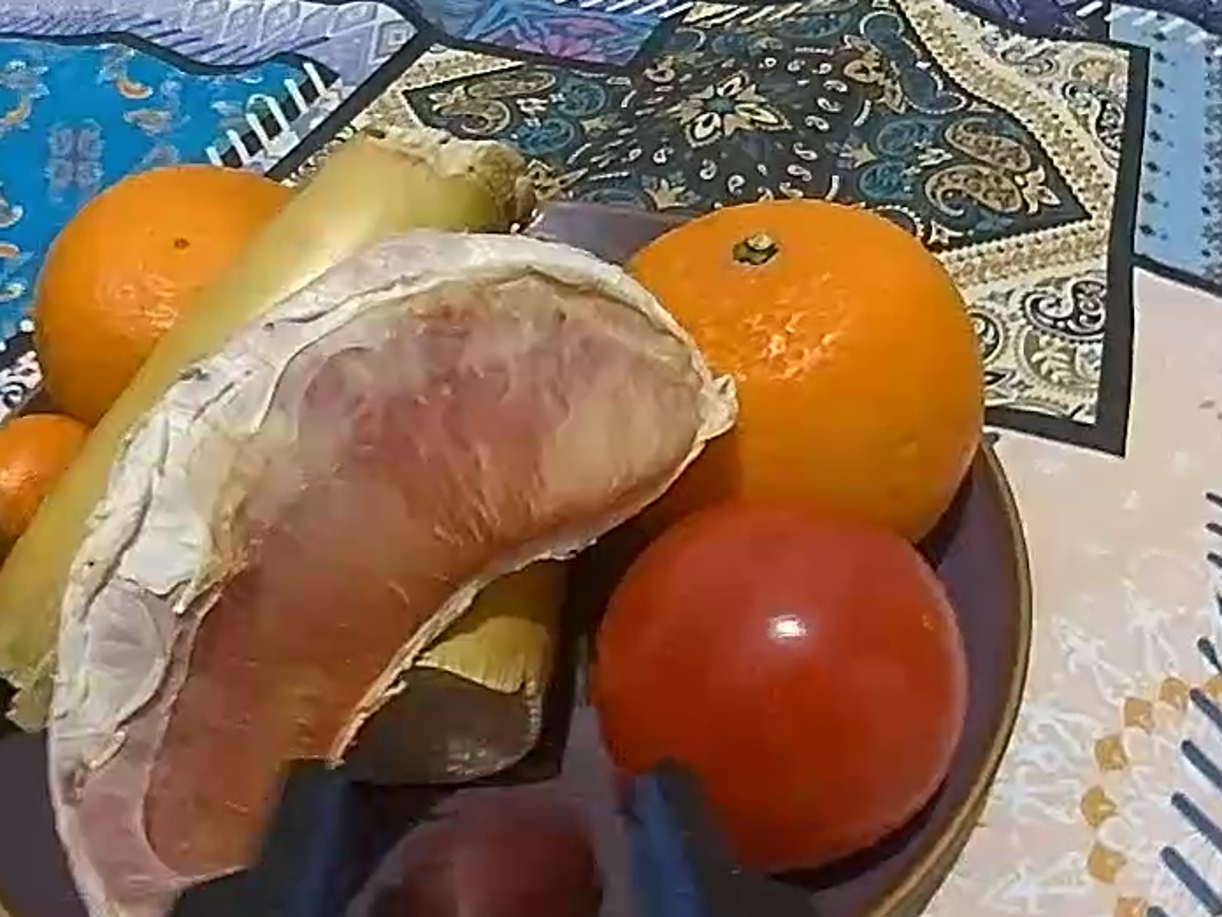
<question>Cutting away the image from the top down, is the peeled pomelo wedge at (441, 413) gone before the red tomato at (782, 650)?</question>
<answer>yes</answer>
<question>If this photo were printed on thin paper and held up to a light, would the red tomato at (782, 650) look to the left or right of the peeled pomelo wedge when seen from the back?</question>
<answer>left</answer>
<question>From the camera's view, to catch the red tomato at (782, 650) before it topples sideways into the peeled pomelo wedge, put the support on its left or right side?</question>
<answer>left</answer>
